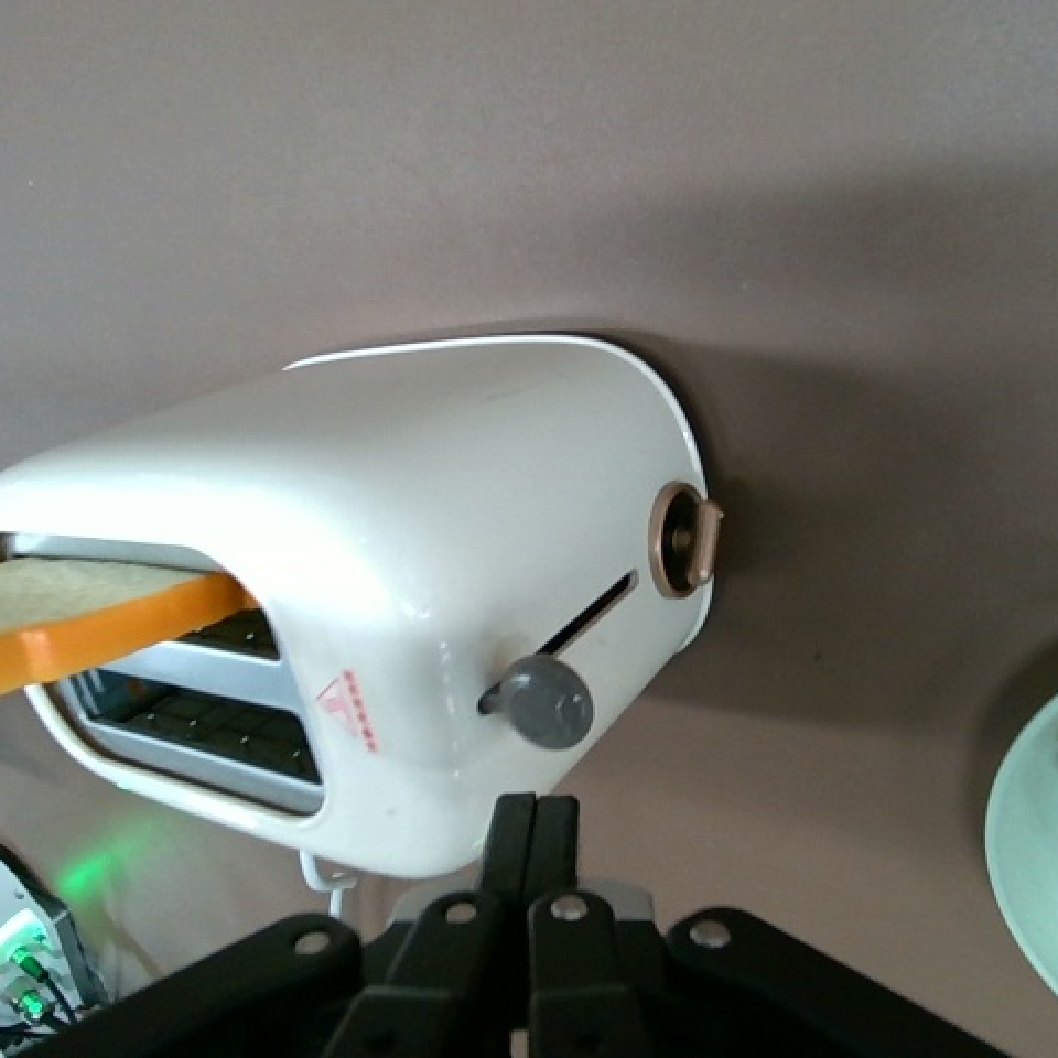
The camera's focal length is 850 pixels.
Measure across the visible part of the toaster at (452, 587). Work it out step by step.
True size ≈ 25.5 cm
Endpoints: (49, 731), (705, 498)
Size in the image = sqrt((705 - 49)^2 + (731 - 498)^2) = 696 px
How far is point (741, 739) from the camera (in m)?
0.362
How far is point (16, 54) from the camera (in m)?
0.426
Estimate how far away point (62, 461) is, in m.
0.259
